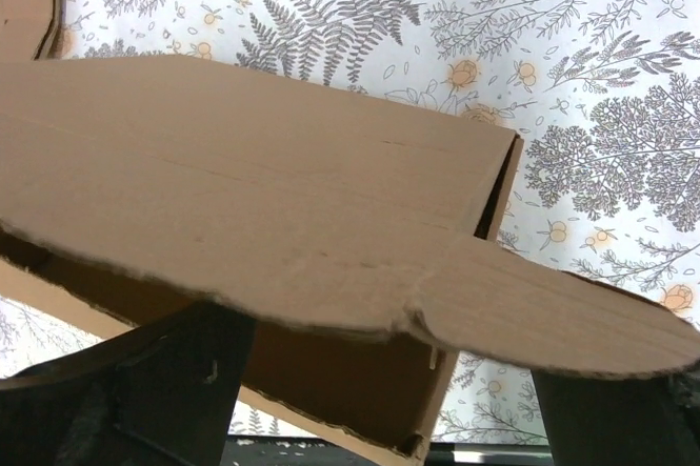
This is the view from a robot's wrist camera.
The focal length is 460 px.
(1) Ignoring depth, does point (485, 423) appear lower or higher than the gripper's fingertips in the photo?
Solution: In the photo, point (485, 423) appears lower than the gripper's fingertips.
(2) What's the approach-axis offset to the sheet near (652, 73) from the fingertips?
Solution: 201 mm along the approach axis.
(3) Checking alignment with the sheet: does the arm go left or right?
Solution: Right, that's it.
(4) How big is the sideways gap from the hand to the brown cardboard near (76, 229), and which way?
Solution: Something like 61 mm to the left.
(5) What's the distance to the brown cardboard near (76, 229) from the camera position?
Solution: Depth: 89 mm.
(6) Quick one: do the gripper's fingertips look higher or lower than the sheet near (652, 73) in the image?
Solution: The gripper's fingertips are lower in the image.
